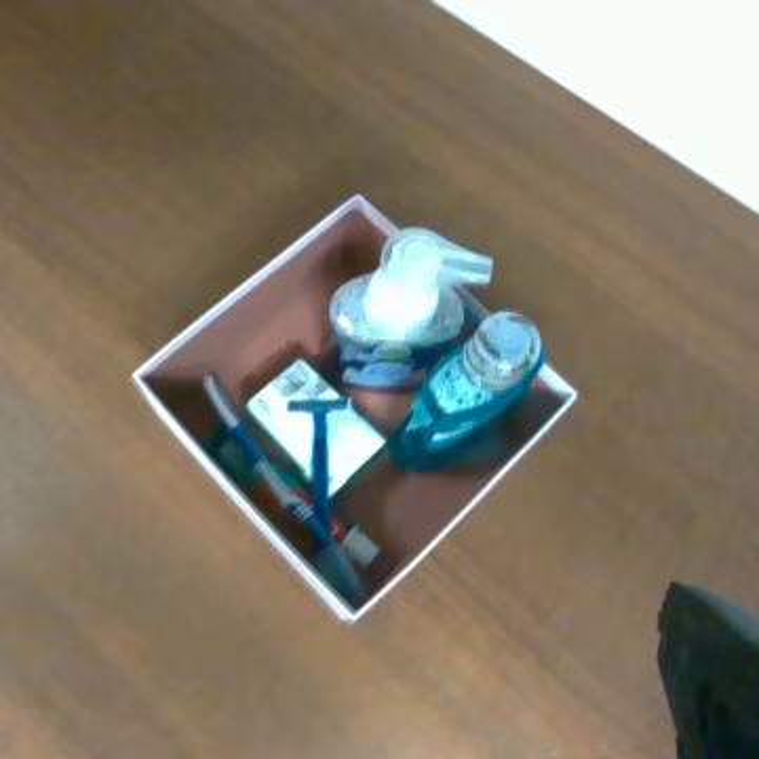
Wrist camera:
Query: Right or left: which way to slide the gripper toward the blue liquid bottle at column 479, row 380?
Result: Right
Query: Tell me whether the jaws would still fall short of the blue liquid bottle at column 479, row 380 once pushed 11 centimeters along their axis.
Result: Yep
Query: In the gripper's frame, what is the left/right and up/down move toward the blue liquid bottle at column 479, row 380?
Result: Right 9.3 centimeters, down 7.8 centimeters
